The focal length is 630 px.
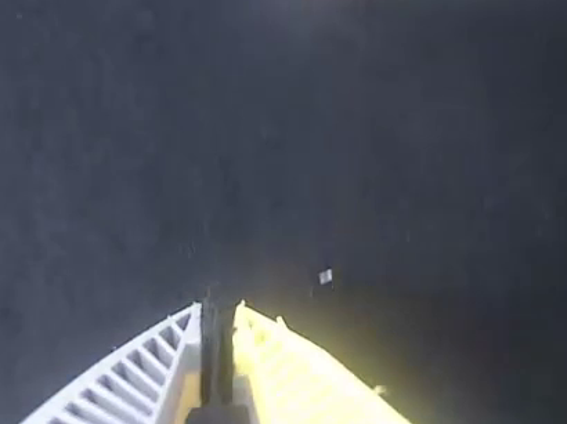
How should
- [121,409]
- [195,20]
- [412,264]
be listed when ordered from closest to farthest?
[121,409] < [412,264] < [195,20]

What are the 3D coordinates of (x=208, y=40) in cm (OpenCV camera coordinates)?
(-2.8, -6.3, 23.0)

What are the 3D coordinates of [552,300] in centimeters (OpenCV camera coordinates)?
(7.9, 2.6, 18.8)

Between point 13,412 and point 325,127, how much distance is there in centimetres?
13.2

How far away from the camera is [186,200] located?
20.8cm

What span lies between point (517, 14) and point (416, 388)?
137 mm

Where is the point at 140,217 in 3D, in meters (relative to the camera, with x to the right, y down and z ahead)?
(-0.047, 0.002, 0.207)

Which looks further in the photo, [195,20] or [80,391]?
[195,20]

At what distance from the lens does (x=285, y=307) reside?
192 mm

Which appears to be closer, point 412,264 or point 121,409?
point 121,409

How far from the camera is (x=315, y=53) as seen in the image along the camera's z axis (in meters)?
0.224

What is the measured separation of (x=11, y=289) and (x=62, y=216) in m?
0.028

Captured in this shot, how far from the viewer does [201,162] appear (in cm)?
21.3

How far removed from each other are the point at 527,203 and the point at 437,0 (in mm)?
83

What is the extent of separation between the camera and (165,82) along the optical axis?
225 millimetres

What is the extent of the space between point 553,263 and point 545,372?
0.033 meters

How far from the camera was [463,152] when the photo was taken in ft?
0.680

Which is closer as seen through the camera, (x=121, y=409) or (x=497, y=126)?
(x=121, y=409)

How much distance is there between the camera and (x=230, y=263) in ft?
0.651

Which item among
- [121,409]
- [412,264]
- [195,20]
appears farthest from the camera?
[195,20]

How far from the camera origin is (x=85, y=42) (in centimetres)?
23.5

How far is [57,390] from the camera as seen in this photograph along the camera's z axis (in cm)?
18.8

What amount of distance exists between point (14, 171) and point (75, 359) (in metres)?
0.071
